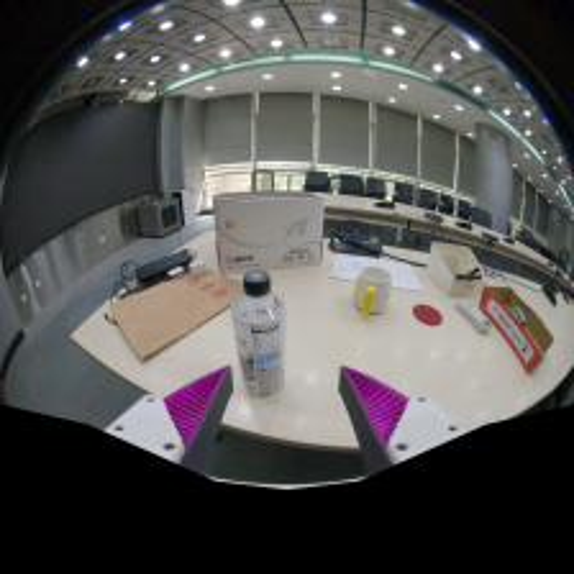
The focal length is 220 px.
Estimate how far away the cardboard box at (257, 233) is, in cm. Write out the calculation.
Actual span ≈ 30.9 cm
Edge pixels: (216, 233), (321, 233)
Span in the image = 321 - 216 = 105 px
Distance from the camera = focal length · actual span / span in the image = 220 · 30.9 / 105 = 64.7 cm
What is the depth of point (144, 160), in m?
3.127
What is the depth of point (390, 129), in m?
4.055
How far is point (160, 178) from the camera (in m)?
3.609
